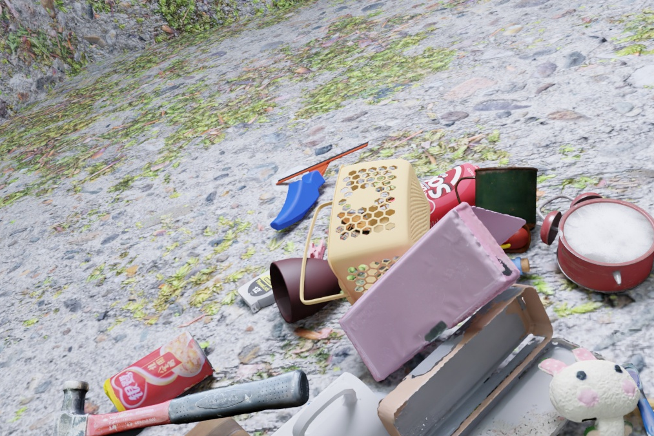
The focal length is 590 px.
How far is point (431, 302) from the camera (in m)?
0.598
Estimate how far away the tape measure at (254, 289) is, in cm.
89.5
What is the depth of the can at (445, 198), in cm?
88.9
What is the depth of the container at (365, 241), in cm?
76.9
